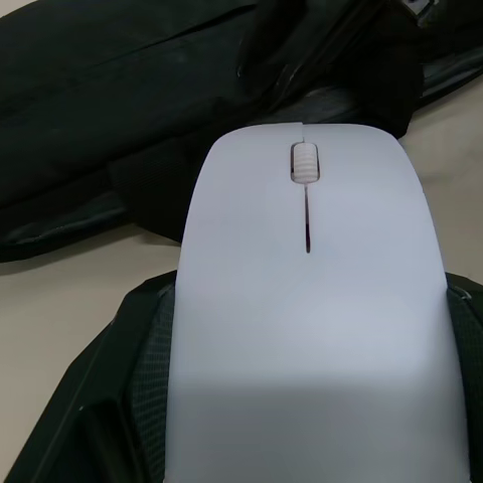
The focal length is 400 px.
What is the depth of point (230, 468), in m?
0.069
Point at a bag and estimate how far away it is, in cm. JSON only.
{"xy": [102, 156], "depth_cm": 16.2}
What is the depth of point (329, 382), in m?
0.071
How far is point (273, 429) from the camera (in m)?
0.069
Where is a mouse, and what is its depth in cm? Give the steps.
Pixel: (316, 369)
Endpoints: (175, 302), (446, 302)
Apparent size = 446 - 175 = 271 px
Real size: about 5.3 cm
Distance = focal length * real size / apparent size = 400 * 5.3 / 271 = 7.8 cm
